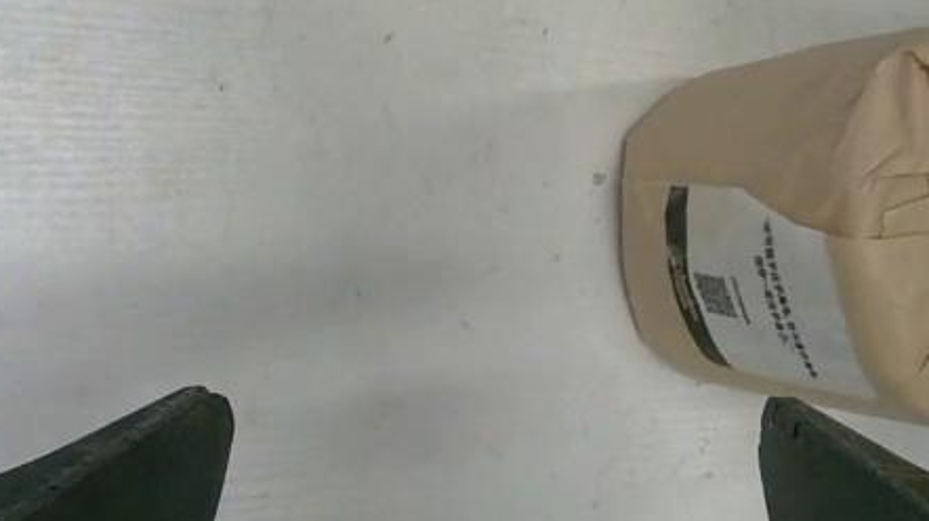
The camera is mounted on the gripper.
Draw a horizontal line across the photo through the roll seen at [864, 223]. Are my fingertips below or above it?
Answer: below
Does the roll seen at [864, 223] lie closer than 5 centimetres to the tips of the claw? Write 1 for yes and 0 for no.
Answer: 0
